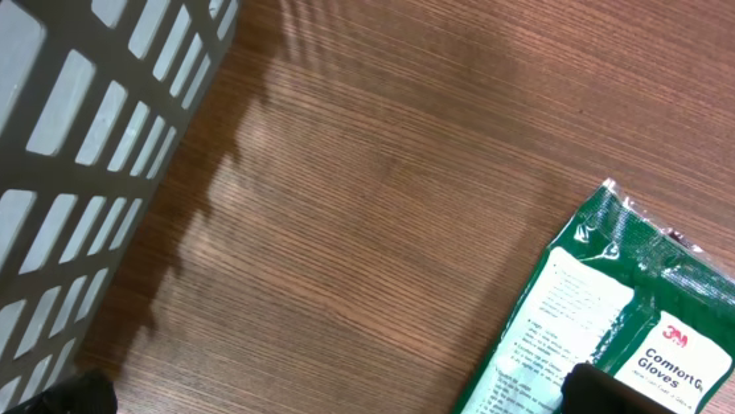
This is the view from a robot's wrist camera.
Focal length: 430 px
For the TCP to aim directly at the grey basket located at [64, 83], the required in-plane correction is 6.6 cm left and 6.1 cm up.
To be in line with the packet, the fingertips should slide 16.7 cm right.
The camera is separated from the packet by 24.3 cm.
